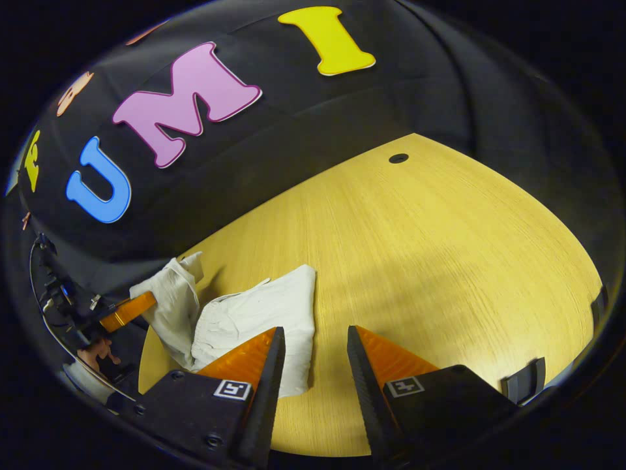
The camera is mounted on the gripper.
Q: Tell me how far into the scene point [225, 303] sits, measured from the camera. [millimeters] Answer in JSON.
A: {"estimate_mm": 389}
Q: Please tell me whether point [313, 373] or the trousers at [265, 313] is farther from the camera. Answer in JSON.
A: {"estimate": "trousers at [265, 313]"}
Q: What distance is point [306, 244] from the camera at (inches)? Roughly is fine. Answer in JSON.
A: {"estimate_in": 17}
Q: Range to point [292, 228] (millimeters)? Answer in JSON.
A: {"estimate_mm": 499}
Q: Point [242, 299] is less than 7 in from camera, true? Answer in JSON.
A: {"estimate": false}
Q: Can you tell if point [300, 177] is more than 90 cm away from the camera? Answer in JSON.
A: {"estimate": false}
